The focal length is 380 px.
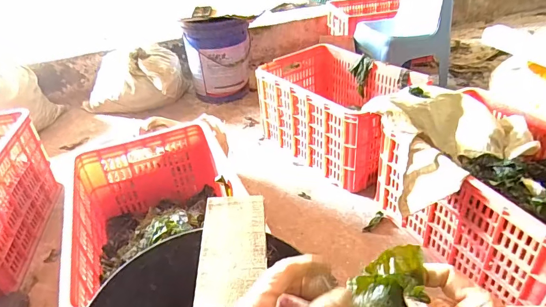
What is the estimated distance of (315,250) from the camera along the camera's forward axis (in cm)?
101.4

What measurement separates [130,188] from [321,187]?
0.58m

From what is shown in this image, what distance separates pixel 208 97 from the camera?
5.785ft

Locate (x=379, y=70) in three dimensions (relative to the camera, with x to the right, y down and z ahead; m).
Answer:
(0.361, -0.281, 1.298)

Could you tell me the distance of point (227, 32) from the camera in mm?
1575

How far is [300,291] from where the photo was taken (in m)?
0.30

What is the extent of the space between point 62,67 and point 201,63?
66.3cm

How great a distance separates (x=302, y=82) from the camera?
151.6cm

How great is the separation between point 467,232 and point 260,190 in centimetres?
60.7

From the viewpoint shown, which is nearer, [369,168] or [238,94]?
[369,168]

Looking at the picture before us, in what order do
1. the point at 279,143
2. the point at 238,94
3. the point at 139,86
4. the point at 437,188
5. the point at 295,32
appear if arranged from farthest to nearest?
the point at 295,32, the point at 238,94, the point at 139,86, the point at 279,143, the point at 437,188

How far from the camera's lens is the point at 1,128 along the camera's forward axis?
1.17m

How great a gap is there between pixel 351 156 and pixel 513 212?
0.47 meters

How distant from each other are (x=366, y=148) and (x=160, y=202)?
613 mm

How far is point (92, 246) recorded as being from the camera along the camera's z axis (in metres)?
0.85

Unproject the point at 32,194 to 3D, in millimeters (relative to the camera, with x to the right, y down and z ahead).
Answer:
(-714, 122, 1135)

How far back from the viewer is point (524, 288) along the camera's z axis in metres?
0.74

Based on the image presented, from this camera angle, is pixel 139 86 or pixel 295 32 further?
pixel 295 32

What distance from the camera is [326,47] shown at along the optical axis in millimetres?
1433

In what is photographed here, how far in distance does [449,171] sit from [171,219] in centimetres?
60.7

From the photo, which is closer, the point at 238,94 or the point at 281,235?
the point at 281,235

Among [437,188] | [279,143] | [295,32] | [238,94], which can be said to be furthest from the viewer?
[295,32]

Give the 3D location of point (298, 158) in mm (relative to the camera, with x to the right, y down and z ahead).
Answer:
(88, 19, 1347)
